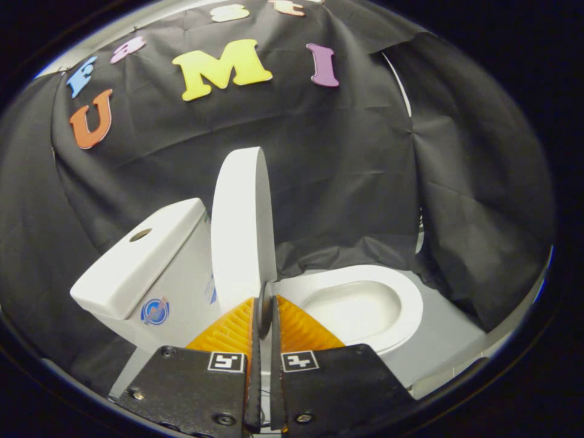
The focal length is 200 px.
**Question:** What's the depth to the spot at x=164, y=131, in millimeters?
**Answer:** 653 mm

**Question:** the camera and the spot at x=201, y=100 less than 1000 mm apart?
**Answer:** yes

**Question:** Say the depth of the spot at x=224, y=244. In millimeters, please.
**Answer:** 137 mm

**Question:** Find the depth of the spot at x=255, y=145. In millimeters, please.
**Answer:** 818 mm

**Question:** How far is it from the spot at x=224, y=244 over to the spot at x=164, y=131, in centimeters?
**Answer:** 86.9 cm

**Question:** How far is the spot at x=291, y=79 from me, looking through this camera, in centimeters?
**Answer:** 67.3 cm

